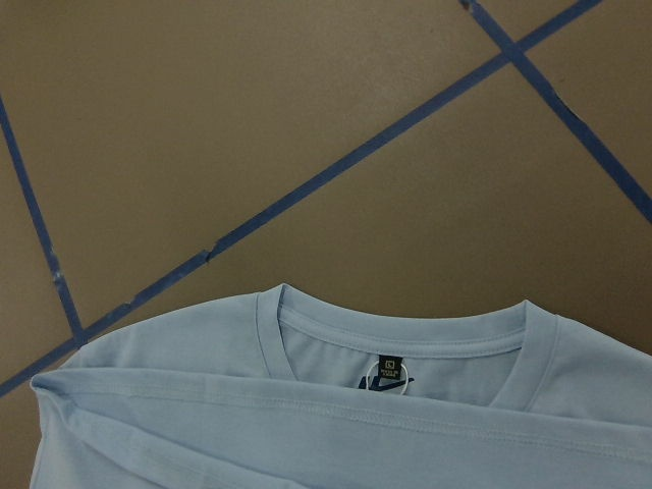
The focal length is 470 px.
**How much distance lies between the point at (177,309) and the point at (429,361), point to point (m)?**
0.191

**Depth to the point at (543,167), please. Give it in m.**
0.310

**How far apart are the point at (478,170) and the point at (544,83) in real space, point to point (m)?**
0.076

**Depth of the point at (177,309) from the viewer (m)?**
0.360

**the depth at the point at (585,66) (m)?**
0.318

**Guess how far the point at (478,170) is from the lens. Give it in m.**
0.321

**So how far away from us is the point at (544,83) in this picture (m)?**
0.322

